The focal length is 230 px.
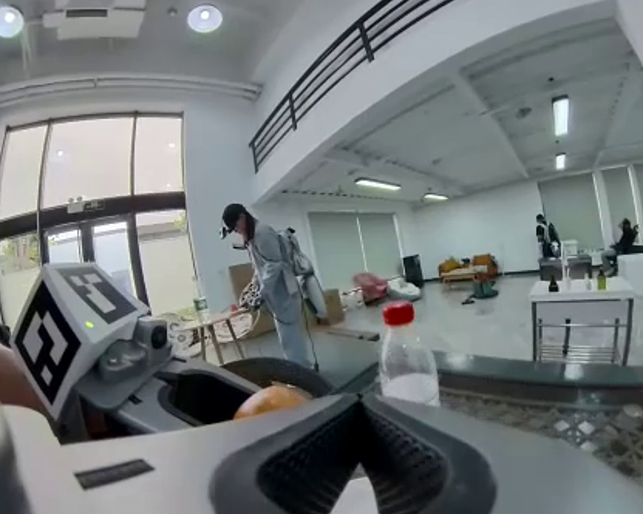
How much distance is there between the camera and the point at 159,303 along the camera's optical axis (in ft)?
11.967

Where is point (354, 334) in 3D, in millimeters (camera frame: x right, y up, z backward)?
(492, -1189, -3433)

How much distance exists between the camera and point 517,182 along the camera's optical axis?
453.3 centimetres

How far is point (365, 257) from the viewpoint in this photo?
585.1cm

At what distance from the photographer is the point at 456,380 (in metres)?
0.379

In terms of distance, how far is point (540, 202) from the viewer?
414.9 cm

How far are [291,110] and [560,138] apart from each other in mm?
4399

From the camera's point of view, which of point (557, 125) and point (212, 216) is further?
point (212, 216)

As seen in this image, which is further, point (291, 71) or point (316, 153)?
point (291, 71)

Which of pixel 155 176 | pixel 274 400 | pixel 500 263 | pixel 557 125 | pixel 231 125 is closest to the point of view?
pixel 274 400

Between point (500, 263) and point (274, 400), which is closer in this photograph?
point (274, 400)

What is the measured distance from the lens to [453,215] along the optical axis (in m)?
5.811

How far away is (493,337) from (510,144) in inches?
121.05

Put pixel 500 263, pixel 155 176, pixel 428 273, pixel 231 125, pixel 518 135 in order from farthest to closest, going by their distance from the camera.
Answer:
pixel 428 273, pixel 500 263, pixel 231 125, pixel 155 176, pixel 518 135

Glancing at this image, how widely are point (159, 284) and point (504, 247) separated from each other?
7.616 m

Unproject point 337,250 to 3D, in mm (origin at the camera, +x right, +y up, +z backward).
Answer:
(374, 146, -5475)

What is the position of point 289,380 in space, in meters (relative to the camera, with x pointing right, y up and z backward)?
(-0.114, -0.400, -0.709)

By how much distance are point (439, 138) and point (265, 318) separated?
13.339 feet

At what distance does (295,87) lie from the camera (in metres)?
2.970

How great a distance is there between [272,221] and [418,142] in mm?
2908

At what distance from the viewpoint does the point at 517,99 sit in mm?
1914

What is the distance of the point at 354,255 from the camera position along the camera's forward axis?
5.732 m

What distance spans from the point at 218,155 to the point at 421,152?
3.498 metres
